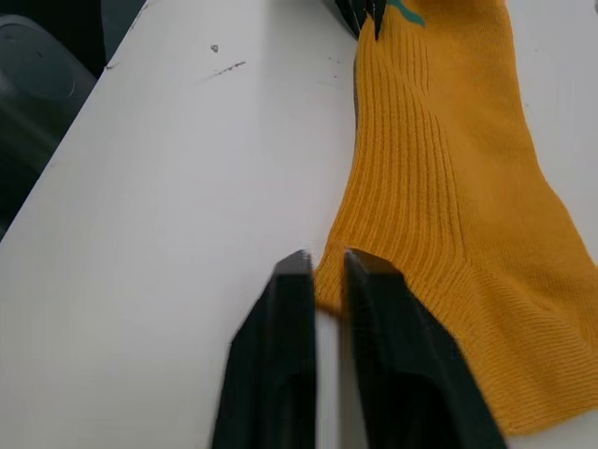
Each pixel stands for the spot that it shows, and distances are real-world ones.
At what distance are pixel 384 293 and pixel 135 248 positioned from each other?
0.068m

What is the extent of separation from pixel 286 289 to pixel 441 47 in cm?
14.7

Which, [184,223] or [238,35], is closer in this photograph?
[184,223]

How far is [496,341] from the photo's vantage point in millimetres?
98

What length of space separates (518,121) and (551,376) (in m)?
0.098

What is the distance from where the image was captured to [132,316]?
0.093 meters

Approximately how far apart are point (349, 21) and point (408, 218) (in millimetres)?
107

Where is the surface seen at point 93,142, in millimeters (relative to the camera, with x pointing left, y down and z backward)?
(65, -25, -114)

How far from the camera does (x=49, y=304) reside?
92mm

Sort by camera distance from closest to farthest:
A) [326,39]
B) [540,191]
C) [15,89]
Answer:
[540,191]
[326,39]
[15,89]

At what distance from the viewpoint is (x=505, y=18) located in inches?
6.61

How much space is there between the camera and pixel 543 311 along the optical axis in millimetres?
103

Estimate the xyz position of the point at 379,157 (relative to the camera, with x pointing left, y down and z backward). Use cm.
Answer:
(-2.7, -2.2, -12.1)

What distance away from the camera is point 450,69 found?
16.0cm

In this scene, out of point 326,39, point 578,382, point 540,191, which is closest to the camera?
point 578,382

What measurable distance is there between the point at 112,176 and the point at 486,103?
145mm

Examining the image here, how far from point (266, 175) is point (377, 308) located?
2.48 inches

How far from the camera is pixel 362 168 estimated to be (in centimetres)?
12.0

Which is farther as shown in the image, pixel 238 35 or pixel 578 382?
pixel 238 35

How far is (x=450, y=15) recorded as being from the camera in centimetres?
17.2

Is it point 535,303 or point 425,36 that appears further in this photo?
point 425,36

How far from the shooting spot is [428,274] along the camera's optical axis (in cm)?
10.3

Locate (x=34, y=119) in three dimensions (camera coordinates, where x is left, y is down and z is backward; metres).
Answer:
(0.187, -0.074, -0.256)
